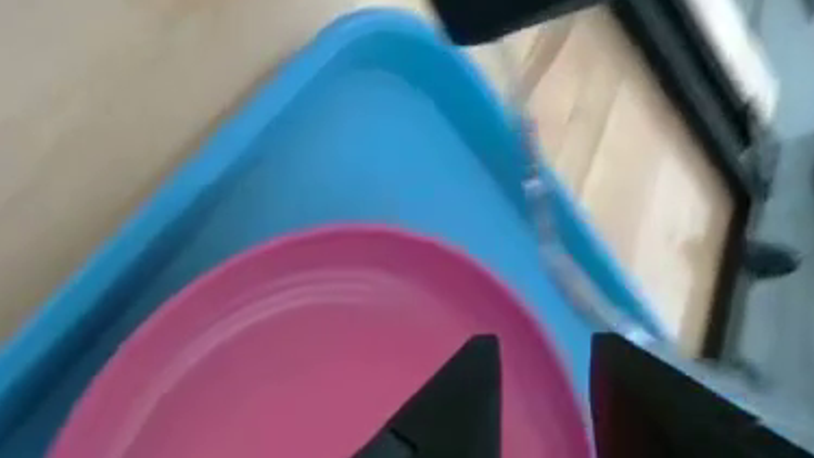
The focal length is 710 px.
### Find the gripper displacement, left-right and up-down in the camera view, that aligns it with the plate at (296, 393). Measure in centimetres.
left: 7.1 centimetres; down: 7.6 centimetres

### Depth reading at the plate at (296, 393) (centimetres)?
25.1 centimetres

